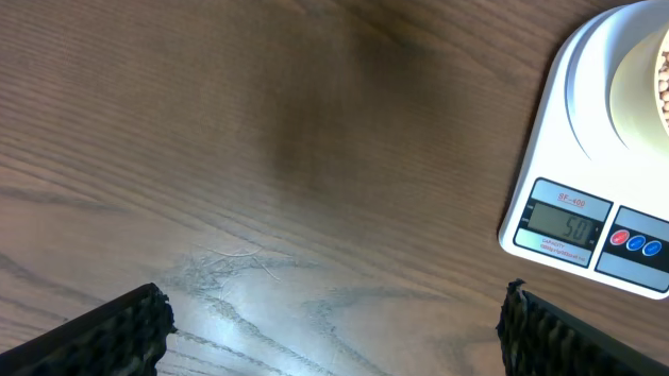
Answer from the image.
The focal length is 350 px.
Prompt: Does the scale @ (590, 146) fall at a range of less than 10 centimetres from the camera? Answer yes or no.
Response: no

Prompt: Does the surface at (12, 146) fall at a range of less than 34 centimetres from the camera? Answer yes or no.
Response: yes

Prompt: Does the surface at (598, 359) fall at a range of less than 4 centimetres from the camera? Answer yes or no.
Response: no

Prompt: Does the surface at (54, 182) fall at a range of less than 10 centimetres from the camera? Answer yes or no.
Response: no

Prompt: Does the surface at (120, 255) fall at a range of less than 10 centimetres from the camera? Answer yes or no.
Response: no

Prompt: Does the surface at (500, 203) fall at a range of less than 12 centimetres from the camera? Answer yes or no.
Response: no

